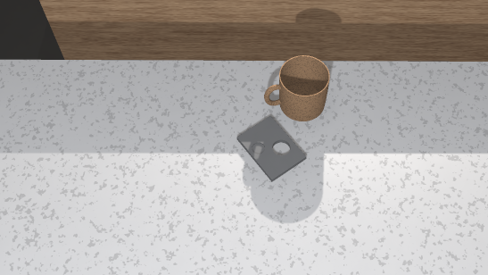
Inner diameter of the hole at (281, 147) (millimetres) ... 32 millimetres
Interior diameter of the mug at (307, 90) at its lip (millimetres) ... 87 millimetres
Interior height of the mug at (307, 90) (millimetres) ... 84 millimetres
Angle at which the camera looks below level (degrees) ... 60°
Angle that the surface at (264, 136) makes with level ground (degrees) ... 0°
